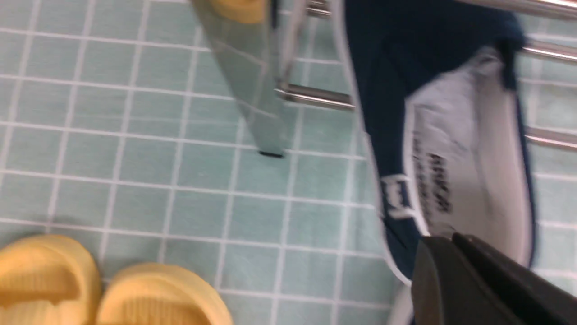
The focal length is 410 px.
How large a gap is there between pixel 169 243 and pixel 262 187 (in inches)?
3.48

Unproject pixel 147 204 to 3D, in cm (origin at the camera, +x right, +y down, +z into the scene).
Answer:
(-11.8, 3.0, 33.7)

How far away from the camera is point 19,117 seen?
1.142 feet

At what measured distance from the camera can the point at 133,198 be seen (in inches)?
13.31

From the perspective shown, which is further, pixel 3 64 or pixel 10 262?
pixel 3 64

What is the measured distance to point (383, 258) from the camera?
1.079ft

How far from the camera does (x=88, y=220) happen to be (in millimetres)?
337

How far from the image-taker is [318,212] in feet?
1.09

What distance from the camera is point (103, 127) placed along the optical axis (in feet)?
1.13

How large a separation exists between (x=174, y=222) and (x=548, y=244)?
30.3 centimetres

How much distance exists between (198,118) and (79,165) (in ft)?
0.35

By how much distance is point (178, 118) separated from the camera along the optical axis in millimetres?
345

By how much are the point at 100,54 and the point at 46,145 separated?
9.0cm

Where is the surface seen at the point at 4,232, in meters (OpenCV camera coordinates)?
(-0.236, 0.053, 0.337)

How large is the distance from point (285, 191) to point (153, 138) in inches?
4.73

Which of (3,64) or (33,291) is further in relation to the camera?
(3,64)

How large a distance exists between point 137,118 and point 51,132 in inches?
2.88

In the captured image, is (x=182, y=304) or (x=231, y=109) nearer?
(x=182, y=304)

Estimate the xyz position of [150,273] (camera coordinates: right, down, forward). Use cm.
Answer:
(-10.3, 7.8, 30.2)

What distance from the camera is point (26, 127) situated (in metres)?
0.35

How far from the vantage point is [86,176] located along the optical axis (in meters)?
0.34
